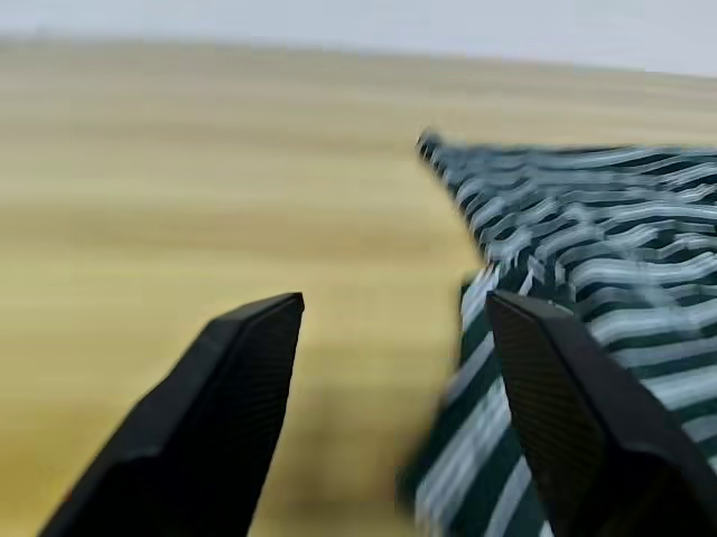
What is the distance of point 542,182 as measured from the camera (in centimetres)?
28.1

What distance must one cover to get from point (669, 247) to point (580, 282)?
0.09 meters

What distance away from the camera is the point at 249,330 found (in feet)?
0.22

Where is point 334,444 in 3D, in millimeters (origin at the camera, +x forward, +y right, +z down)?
(142, -13, 66)

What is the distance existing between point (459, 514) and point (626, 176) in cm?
31.5

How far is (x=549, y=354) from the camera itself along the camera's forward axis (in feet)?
0.21

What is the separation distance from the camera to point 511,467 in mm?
142

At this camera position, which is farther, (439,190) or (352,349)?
(439,190)

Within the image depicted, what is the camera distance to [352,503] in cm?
12.9

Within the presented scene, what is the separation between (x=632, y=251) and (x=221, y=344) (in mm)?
261

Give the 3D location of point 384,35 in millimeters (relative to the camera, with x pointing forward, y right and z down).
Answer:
(517, 30, -385)

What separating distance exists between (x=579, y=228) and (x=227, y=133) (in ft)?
1.02

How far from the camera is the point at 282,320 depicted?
3.34 inches

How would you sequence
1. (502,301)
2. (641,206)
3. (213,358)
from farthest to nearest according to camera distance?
(641,206)
(502,301)
(213,358)

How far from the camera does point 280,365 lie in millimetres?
84

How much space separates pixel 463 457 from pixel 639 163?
12.97 inches

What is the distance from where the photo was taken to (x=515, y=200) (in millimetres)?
259

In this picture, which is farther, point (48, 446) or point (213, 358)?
point (48, 446)

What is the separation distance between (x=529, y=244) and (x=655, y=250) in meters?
0.09

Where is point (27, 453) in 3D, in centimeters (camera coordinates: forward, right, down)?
(13.0, -13.2, 6.5)

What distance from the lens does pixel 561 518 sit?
0.06 metres

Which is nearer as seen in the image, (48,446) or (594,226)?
(48,446)

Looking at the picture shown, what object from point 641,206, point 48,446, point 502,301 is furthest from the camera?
point 641,206
